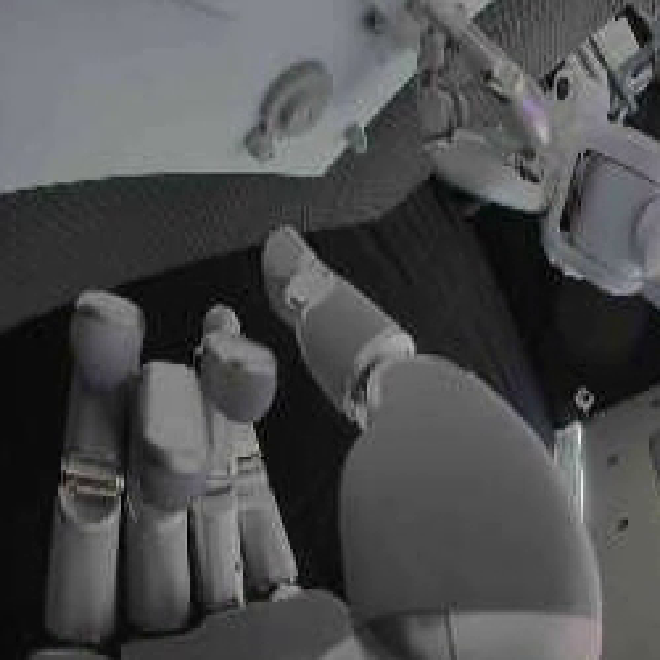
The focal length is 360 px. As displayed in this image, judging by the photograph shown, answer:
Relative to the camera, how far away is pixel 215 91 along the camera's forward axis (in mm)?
194

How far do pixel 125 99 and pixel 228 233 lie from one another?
0.22 m

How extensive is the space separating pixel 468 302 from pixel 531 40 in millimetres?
1815

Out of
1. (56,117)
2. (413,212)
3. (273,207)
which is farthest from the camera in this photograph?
(413,212)

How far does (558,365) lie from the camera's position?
2687 millimetres

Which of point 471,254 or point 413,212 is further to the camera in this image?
point 471,254

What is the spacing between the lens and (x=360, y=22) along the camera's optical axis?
8.61 inches

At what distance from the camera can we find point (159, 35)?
0.455 feet

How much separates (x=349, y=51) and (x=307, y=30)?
5.3 centimetres

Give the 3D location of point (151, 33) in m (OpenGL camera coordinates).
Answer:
(-0.079, 0.114, -0.134)

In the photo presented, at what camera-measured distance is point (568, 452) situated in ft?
8.29

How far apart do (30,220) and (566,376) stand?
3.34 m

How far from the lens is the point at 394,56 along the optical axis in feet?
0.92

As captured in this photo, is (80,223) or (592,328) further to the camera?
(592,328)

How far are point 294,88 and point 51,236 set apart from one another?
17.7 cm

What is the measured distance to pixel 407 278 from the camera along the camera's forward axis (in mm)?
1672

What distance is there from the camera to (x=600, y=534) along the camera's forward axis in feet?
6.12

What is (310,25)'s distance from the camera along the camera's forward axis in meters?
0.20

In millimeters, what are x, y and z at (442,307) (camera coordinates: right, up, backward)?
(587, 101, -1832)

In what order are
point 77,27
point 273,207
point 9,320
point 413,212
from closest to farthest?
point 77,27
point 9,320
point 273,207
point 413,212

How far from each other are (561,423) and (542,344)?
0.61m

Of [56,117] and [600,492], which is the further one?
[600,492]

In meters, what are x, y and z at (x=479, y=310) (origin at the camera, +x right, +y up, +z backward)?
(0.952, 0.116, -2.189)
